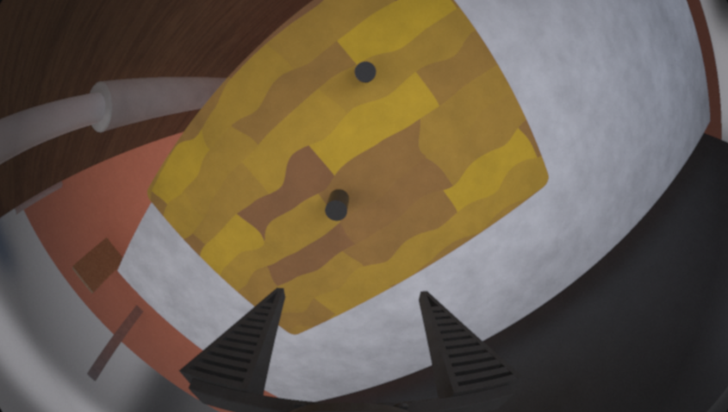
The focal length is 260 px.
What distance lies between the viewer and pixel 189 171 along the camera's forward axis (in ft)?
1.061

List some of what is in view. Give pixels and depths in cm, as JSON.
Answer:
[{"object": "cap", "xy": [365, 71], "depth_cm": 25.7}, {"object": "cylinder", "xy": [337, 205], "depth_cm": 30.3}]

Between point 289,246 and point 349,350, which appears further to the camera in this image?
point 349,350

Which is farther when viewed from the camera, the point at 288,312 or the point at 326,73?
the point at 288,312

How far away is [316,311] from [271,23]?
900 millimetres

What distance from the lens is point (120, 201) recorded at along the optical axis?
1.334 m

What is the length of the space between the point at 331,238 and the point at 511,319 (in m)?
0.418

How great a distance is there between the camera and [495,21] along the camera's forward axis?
24.0cm

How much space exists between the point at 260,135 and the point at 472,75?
0.277 metres

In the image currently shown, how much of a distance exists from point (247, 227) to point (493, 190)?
362 mm

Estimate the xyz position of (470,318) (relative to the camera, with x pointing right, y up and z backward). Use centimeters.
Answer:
(20.9, -22.0, -44.4)

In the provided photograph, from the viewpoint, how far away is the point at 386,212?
34.9 cm

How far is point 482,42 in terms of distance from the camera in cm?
25.4

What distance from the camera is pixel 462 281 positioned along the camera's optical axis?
0.403 metres

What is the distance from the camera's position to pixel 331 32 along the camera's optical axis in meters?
0.254

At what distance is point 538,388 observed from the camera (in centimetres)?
34.6

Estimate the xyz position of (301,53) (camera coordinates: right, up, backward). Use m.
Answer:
(-0.074, 0.181, -0.264)

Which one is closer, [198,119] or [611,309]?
[198,119]
